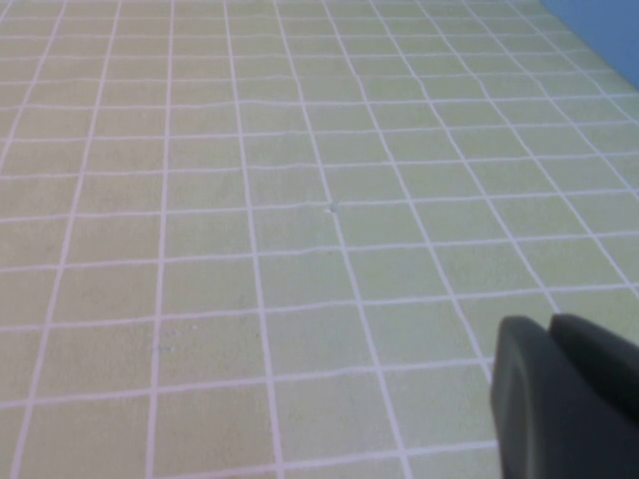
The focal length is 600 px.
**If you stretched a string from the spot at pixel x=625, y=30 straight to the spot at pixel x=206, y=354, how long would it be? Give it in cm. Leave out the unit.**
54.1

**I need to know which of the spot at pixel x=625, y=30 and the spot at pixel x=149, y=221 is farther from the camera.**
spot at pixel x=625, y=30

**How far is the spot at pixel x=322, y=441 from where the picture was taken? Give it in cm. Leave out the unit.**
25.7

**Has the spot at pixel x=356, y=458 got more than 11cm of space between it and the camera?**
Yep.

**how far is it the spot at pixel x=149, y=221 to the spot at pixel x=322, y=441
Give it in cm. Leave out the unit.**
16.5

**Measure how far the spot at pixel x=572, y=222 and the spot at pixel x=356, y=458 are from each other. Give it in cm. Leave out the unit.**
22.6

**The spot at pixel x=572, y=222 or the spot at pixel x=206, y=354: which one is farther away from the camera?**
spot at pixel x=572, y=222

**How far is the spot at pixel x=172, y=91 from me, looking through this camera? Give it in cm. Leave out the unit.**
45.5

